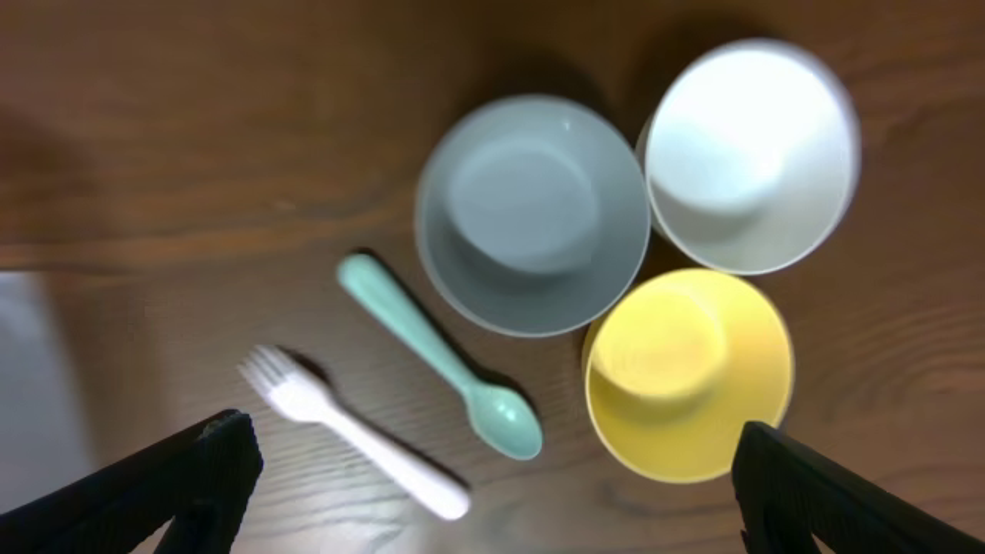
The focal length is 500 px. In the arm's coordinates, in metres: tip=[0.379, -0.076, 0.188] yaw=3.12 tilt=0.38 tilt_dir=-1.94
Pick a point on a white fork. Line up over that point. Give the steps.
White fork: at (296, 393)
Spot straight below the gripper: (443, 311)
Offset right in the image ~ -0.083 m
Offset up in the image ~ -0.045 m
Image right, in the arm's axes = (cos(yaw), sin(yaw)) = (cos(3.12), sin(3.12)) = (-1.000, 0.022)
Image up, in the arm's axes = (-sin(yaw), cos(yaw)) = (-0.022, -1.000)
Move = offset right * image right + offset up * image up = -0.083 * (-1.000, 0.022) + (-0.045) * (-0.022, -1.000) = (0.084, 0.043) m
Goal = tip + move = (0.379, -0.076) + (0.084, 0.043) = (0.463, -0.033) m
Distance to move = sqrt(0.084**2 + 0.043**2) = 0.094 m
Lined up to begin with (within 0.02 m)? 0.094 >= 0.02, so no
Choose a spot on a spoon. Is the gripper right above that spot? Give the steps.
Spoon: at (500, 414)
Spot straight below the gripper: (443, 311)
Offset right in the image ~ 0.033 m
Offset up in the image ~ -0.061 m
Image right, in the arm's axes = (cos(yaw), sin(yaw)) = (cos(3.12), sin(3.12)) = (-1.000, 0.022)
Image up, in the arm's axes = (-sin(yaw), cos(yaw)) = (-0.022, -1.000)
Move = offset right * image right + offset up * image up = 0.033 * (-1.000, 0.022) + (-0.061) * (-0.022, -1.000) = (-0.032, 0.062) m
Goal = tip + move = (0.379, -0.076) + (-0.032, 0.062) = (0.347, -0.014) m
Distance to move = sqrt((-0.032)**2 + 0.062**2) = 0.070 m
Lined up (within 0.02 m)? 0.070 >= 0.02, so no
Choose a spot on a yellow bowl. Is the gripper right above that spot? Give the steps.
Yellow bowl: at (685, 354)
Spot straight below the gripper: (443, 311)
Offset right in the image ~ 0.151 m
Offset up in the image ~ -0.030 m
Image right, in the arm's axes = (cos(yaw), sin(yaw)) = (cos(3.12), sin(3.12)) = (-1.000, 0.022)
Image up, in the arm's axes = (-sin(yaw), cos(yaw)) = (-0.022, -1.000)
Move = offset right * image right + offset up * image up = 0.151 * (-1.000, 0.022) + (-0.030) * (-0.022, -1.000) = (-0.150, 0.033) m
Goal = tip + move = (0.379, -0.076) + (-0.150, 0.033) = (0.229, -0.043) m
Distance to move = sqrt((-0.150)**2 + 0.033**2) = 0.154 m
Lined up (within 0.02 m)? 0.154 >= 0.02, so no
